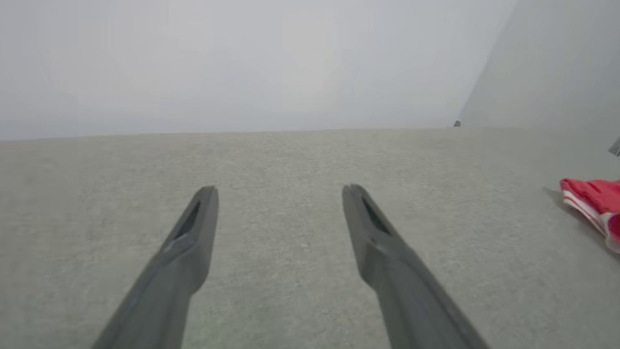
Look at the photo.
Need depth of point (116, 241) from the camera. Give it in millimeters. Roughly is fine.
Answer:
about 198 millimetres
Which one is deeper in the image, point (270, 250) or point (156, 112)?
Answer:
point (156, 112)
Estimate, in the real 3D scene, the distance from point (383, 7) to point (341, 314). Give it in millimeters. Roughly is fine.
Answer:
about 440 millimetres
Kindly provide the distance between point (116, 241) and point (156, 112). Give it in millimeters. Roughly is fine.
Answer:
about 284 millimetres
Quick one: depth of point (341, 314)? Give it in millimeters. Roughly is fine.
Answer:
about 184 millimetres
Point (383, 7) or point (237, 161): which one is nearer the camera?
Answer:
point (237, 161)
